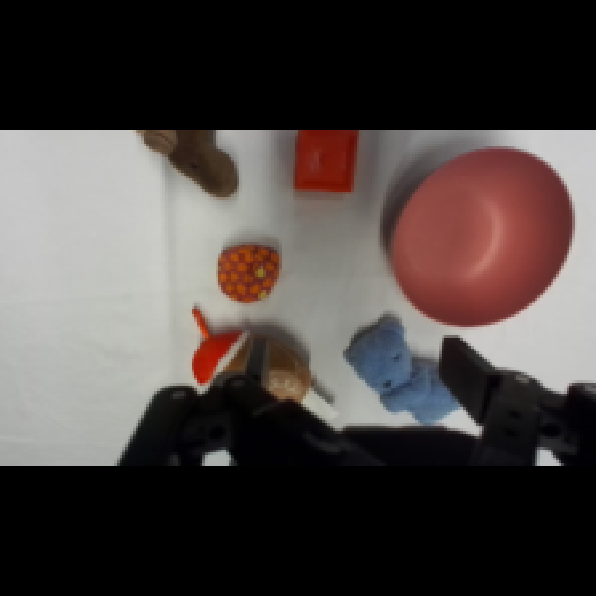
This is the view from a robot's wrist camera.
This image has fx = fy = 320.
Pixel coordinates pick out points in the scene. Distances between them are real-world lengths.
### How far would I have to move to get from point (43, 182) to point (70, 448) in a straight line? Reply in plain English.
0.36 m or so.

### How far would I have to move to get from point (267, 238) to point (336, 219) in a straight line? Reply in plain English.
0.08 m or so.

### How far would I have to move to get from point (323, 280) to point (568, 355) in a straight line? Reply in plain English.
0.34 m or so.

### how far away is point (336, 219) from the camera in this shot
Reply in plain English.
Depth: 0.37 m.

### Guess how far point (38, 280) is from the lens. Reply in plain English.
Close to 0.38 m.

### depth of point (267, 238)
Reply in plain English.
It's roughly 0.37 m from the lens.

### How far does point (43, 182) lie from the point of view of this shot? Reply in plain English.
Approximately 0.35 m.

